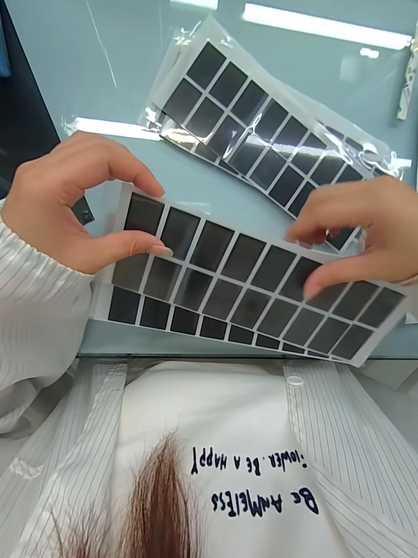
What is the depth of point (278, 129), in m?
0.28
